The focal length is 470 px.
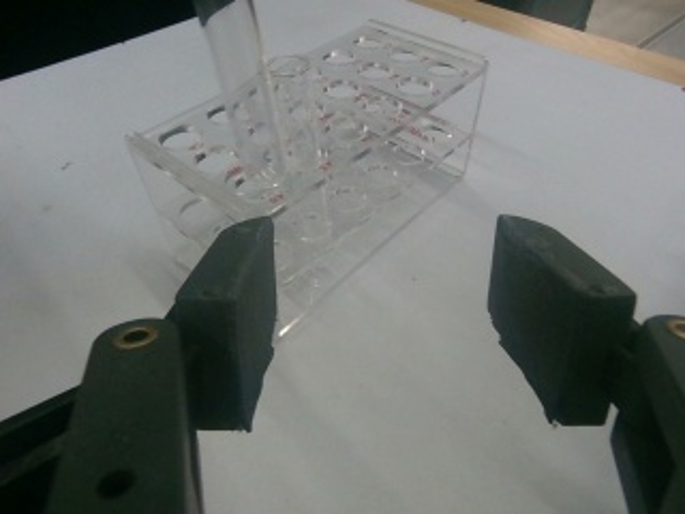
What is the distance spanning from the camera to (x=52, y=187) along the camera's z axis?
0.285 meters

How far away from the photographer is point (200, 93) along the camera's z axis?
0.358 meters

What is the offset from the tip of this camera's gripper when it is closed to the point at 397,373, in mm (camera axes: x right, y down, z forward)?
(12, 42, 81)

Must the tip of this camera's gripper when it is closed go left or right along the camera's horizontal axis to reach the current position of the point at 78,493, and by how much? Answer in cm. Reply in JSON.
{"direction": "left", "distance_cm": 3.8}

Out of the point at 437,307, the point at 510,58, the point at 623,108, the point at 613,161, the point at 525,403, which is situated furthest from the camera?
the point at 510,58

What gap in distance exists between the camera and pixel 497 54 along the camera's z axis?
0.389 meters

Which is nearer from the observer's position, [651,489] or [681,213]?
[651,489]

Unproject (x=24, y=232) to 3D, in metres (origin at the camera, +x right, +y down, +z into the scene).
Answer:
(-0.176, -0.014, 0.259)

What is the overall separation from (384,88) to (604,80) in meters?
0.238

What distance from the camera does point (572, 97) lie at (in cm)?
34.0

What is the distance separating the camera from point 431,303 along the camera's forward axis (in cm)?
21.7

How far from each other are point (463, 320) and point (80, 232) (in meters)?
0.209

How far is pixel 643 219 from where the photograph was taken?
0.251 meters

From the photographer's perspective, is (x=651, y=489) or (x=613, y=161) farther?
(x=613, y=161)

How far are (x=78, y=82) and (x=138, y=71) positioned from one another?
4.6cm

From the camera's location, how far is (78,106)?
1.148 feet

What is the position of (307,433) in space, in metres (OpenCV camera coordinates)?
(-0.013, 0.067, 0.178)

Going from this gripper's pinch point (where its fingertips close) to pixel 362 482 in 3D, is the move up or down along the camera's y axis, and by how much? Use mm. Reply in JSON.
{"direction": "down", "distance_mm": 74}

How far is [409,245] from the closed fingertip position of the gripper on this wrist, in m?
0.134

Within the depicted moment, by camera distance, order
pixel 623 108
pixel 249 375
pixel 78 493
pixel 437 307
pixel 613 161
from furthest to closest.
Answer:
pixel 623 108 → pixel 613 161 → pixel 437 307 → pixel 249 375 → pixel 78 493

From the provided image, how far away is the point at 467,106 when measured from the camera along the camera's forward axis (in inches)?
13.13

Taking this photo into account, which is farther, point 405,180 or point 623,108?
point 623,108

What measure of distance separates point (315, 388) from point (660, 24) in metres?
2.699

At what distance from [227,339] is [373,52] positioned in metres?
0.208

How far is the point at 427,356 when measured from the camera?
0.198 metres

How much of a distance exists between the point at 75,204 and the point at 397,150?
189mm

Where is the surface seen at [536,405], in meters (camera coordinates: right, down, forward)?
(0.077, 0.059, 0.182)
